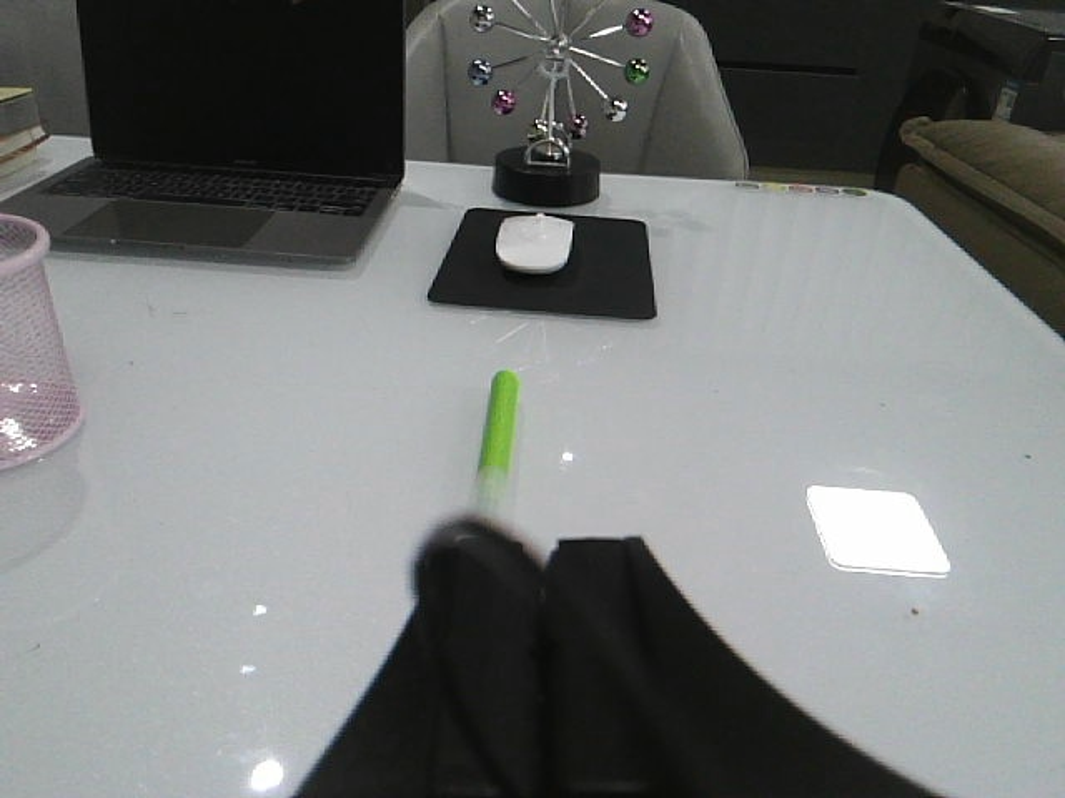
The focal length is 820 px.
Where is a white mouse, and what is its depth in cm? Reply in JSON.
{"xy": [534, 245], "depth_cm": 63.0}
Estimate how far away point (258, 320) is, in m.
0.54
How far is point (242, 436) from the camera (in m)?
0.43
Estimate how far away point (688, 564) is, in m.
0.36
